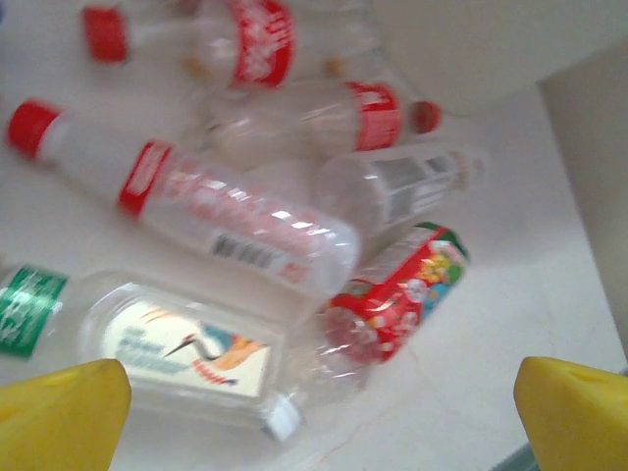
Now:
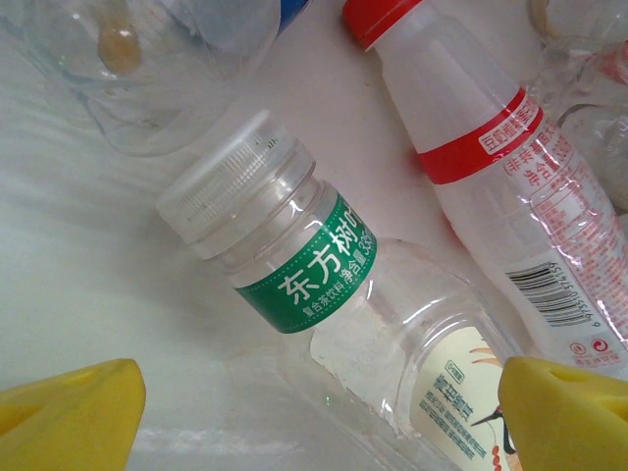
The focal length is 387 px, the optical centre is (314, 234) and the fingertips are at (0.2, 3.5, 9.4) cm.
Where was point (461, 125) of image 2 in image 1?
[117, 184]
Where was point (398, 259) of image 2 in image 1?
[81, 286]
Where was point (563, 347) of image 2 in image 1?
[279, 277]
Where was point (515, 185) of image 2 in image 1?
[167, 203]
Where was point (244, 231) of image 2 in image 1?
out of view
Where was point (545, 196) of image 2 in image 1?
[188, 200]
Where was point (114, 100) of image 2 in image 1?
out of view
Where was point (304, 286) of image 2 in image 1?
[7, 333]
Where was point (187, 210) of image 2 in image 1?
out of view
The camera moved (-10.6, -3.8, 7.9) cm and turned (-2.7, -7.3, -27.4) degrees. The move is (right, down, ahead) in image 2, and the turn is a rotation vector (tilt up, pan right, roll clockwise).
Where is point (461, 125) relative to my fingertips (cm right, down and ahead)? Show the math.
In image 1: (117, 184)
Lens distortion: small
With the camera's turn undone = (117, 184) rotated by (2.7, 7.3, 27.4) degrees = (219, 98)
Disparity in x = 219 - 461 = -242 px
Pixels from centre = 219 - 314 = -95 px
Depth = (focal length * move right - pixels from centre * move ahead) / disparity = (387 * (-10.6) - (-95) * 7.9) / (-242) = (-4102.2 - (-750.5)) / (-242) = -3351.7 / (-242) = 13.8 cm
Right of the camera = (x - centre x) * depth / focal length = (461 - 314) * 13.8 / 387 = 5.2 cm
Down from the camera = (y - centre y) * depth / focal length = (125 - 234) * 13.8 / 387 = -3.9 cm
Offset = (right, down, depth) - fingertips = (5.2, -3.9, 13.8) - (0.2, 3.5, 9.4) = (5.0, -7.4, 4.4) cm
Between the fingers? no
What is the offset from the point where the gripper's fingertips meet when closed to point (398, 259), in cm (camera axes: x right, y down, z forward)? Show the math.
In image 1: (81, 286)
Lens distortion: small
With the camera's turn undone = (81, 286) rotated by (2.7, 7.3, 27.4) degrees = (148, 171)
Disparity in x = 148 - 398 = -250 px
Pixels from centre = 148 - 314 = -166 px
Depth = (focal length * move right - pixels from centre * move ahead) / disparity = (387 * (-10.6) - (-166) * 7.9) / (-250) = (-4102.2 - (-1311.4)) / (-250) = -2790.8 / (-250) = 11.2 cm
Right of the camera = (x - centre x) * depth / focal length = (398 - 314) * 11.2 / 387 = 2.4 cm
Down from the camera = (y - centre y) * depth / focal length = (259 - 234) * 11.2 / 387 = 0.7 cm
Offset = (right, down, depth) - fingertips = (2.4, 0.7, 11.2) - (0.2, 3.5, 9.4) = (2.2, -2.8, 1.8) cm
Between the fingers? no
